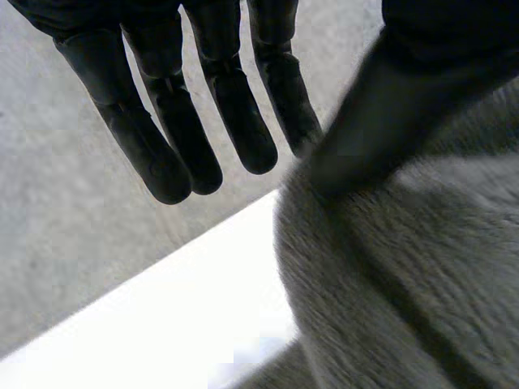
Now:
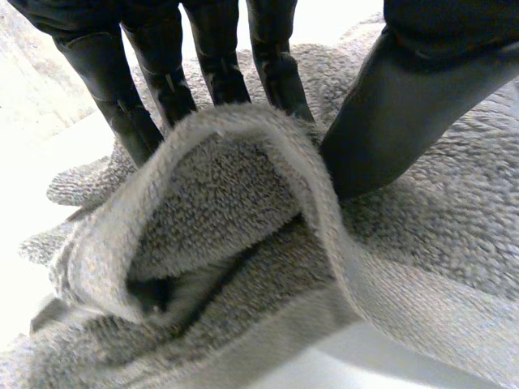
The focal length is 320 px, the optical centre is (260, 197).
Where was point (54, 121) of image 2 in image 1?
[165, 241]
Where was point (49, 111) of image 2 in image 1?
[162, 231]
